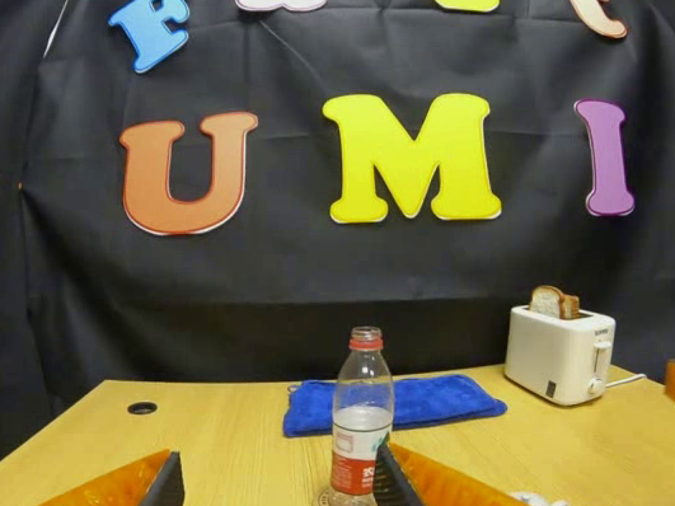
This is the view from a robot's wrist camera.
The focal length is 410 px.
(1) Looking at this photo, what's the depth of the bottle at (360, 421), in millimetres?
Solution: Approximately 333 millimetres.
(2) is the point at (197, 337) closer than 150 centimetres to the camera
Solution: Yep
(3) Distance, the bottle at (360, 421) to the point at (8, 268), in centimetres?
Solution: Close to 79.8 centimetres.
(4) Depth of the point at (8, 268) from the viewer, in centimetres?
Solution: Approximately 65.4 centimetres.
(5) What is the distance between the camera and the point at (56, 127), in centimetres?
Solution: I'd estimate 73.8 centimetres.
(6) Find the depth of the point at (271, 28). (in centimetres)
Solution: The point at (271, 28) sits about 77.6 centimetres away.
